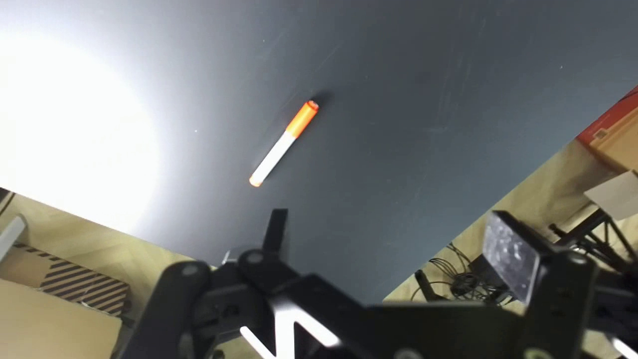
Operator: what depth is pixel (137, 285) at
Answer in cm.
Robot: It's roughly 154.1 cm from the lens.
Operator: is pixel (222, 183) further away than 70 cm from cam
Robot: no
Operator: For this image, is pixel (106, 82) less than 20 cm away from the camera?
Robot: no
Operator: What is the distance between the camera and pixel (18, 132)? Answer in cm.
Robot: About 41.9 cm.
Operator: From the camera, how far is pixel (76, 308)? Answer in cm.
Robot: That's 129.8 cm.
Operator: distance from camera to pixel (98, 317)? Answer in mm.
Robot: 1335 mm, roughly.
